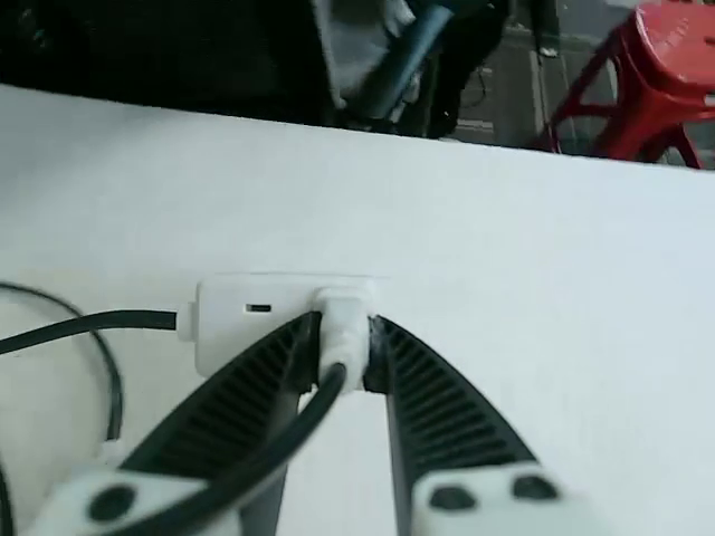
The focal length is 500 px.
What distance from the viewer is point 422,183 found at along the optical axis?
0.32 meters

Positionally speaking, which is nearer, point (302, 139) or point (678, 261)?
point (678, 261)

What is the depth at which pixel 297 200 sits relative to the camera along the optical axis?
0.31m

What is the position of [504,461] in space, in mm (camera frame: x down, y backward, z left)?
(32, -84, -23)

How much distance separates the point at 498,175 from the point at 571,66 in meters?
1.28

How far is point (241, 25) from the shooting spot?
0.33 m

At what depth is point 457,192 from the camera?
315 mm

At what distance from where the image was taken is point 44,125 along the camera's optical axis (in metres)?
0.33

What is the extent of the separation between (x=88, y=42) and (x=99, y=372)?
245 millimetres

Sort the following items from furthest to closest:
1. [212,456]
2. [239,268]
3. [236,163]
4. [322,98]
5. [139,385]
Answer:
[322,98] → [236,163] → [239,268] → [139,385] → [212,456]

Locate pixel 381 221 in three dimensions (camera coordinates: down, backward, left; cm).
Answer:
(-2.8, -30.2, -0.8)

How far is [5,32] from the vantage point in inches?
14.25

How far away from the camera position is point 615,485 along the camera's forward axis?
225mm

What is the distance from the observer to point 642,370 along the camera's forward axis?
0.26m

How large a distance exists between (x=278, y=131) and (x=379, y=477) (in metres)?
0.23

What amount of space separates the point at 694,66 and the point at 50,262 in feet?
3.18

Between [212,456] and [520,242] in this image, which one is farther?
[520,242]

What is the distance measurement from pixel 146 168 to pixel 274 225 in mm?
93

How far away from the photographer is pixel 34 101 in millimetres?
342

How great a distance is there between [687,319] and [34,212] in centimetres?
37.3

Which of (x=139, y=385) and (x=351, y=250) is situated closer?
(x=139, y=385)

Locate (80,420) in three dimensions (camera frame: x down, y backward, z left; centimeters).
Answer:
(7.1, -23.6, 13.4)

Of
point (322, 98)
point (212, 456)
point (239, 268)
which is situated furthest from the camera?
point (322, 98)
